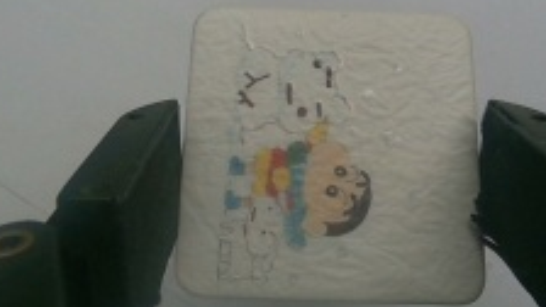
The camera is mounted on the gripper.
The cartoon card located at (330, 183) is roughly 0.052 metres across.
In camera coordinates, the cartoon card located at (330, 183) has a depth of 0.092 metres.
